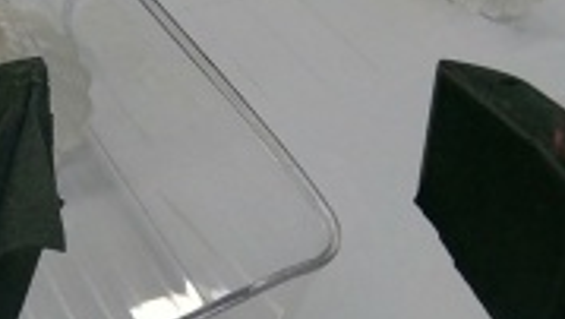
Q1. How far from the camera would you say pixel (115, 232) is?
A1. 0.226 m

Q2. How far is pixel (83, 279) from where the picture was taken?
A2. 0.211 m

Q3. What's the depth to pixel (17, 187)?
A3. 0.087 m

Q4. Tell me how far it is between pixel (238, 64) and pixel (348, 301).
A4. 0.122 m

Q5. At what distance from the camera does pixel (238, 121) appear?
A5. 0.169 m

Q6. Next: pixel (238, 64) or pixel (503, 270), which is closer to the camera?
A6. pixel (503, 270)

